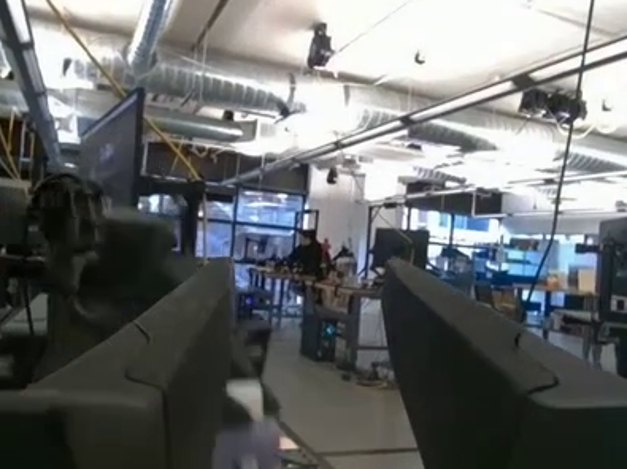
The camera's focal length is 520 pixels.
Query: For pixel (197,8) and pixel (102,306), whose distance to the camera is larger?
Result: Pixel (197,8).
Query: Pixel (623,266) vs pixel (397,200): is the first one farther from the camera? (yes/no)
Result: No.
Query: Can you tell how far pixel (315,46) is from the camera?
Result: 14.1 feet.
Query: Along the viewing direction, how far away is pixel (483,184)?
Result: 19.0 feet.
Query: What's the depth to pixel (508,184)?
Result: 19.0 feet.
